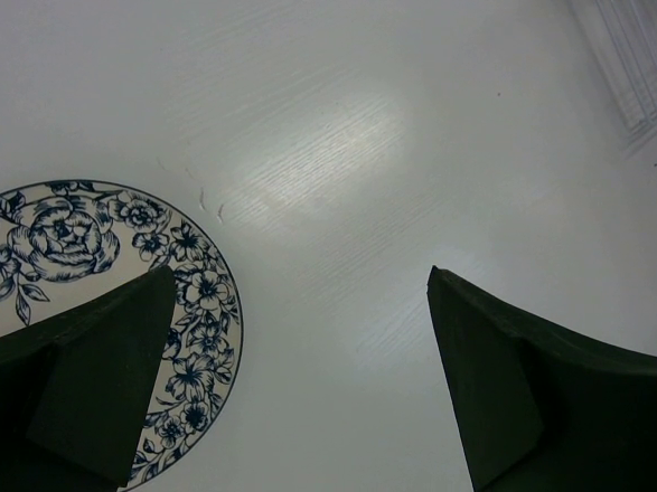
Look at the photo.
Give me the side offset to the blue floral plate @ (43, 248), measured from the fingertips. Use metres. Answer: Close to 0.183 m left.
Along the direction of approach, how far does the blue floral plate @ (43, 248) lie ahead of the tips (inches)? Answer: About 3.9 in.
